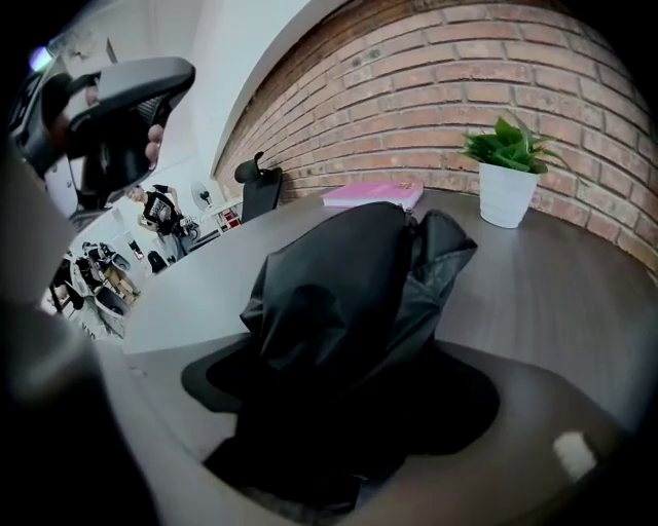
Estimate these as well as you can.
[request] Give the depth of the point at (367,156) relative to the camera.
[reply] Roughly 46.9 cm from the viewpoint.
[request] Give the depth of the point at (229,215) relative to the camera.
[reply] Roughly 146.1 cm from the viewpoint.
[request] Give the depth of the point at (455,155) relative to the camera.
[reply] Roughly 28.6 cm from the viewpoint.
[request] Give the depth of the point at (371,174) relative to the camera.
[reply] Roughly 50.0 cm from the viewpoint.
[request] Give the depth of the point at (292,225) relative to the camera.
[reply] Roughly 35.0 cm from the viewpoint.
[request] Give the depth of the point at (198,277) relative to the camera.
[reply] Roughly 24.5 cm from the viewpoint.
